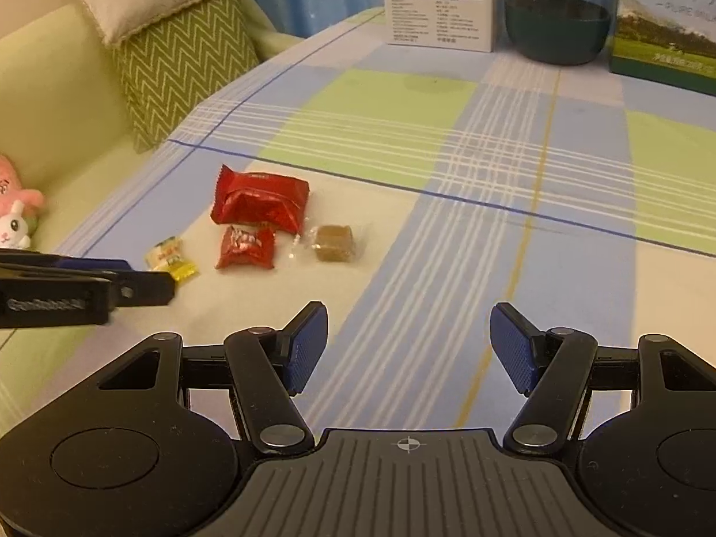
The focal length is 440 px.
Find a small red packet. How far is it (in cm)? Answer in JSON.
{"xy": [245, 246], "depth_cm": 24.8}
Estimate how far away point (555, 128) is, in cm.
34.5
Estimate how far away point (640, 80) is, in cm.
41.6
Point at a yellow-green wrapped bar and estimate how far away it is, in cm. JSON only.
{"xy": [173, 259], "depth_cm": 25.0}
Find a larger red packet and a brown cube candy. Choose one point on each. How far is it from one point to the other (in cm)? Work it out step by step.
Larger red packet: pixel (259, 198), depth ~ 26.2 cm
Brown cube candy: pixel (335, 242), depth ~ 25.4 cm
Gap in the image plane ~ 5.7 cm
Depth gap = 26.2 - 25.4 = 0.8 cm
Distance = sqrt(gap in the image plane**2 + depth gap**2) = sqrt(5.7**2 + 0.8**2) = 5.8 cm
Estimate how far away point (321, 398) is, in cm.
18.9
